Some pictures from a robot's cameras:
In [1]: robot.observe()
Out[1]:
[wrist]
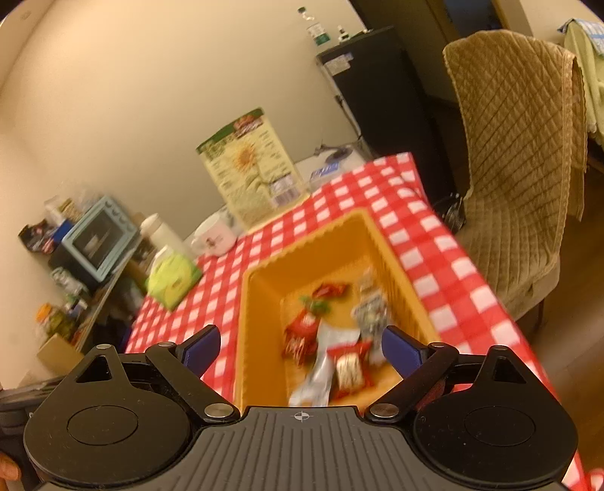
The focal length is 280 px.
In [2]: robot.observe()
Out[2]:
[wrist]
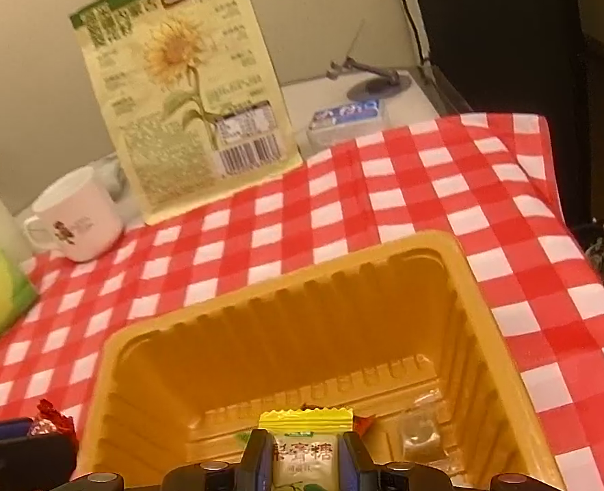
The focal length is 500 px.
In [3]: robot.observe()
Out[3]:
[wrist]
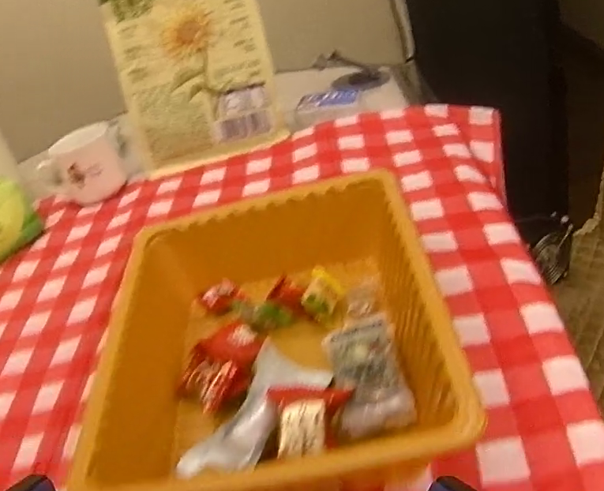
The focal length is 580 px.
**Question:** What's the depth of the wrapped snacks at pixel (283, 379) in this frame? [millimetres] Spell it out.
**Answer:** Three hundred seventy-seven millimetres

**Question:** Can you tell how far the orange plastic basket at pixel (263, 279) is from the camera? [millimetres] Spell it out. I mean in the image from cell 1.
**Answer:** Four hundred forty-nine millimetres

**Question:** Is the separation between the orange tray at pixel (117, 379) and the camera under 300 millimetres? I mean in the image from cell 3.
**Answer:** No

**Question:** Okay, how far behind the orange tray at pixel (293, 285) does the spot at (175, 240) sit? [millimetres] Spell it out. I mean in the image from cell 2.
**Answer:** Two hundred twenty-six millimetres

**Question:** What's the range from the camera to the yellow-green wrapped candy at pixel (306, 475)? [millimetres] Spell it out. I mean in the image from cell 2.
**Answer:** One hundred twenty-one millimetres

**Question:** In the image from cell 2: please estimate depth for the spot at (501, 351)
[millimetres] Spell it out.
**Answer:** Two hundred two millimetres

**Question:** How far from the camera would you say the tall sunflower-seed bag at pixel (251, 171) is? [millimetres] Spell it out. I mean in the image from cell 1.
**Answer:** Six hundred sixty-one millimetres

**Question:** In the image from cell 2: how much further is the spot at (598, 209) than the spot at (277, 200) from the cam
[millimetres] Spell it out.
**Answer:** Nine hundred ninety-four millimetres

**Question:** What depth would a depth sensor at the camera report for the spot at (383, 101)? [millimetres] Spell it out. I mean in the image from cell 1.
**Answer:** Eight hundred fifty-five millimetres

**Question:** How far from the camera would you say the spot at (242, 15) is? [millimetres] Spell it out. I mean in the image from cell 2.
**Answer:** Five hundred four millimetres

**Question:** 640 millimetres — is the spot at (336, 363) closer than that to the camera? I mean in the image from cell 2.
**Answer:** Yes

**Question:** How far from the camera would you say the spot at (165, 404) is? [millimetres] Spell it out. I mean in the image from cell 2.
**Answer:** Three hundred three millimetres

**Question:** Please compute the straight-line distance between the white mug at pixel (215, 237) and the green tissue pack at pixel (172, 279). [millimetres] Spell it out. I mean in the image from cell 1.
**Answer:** One hundred forty-eight millimetres

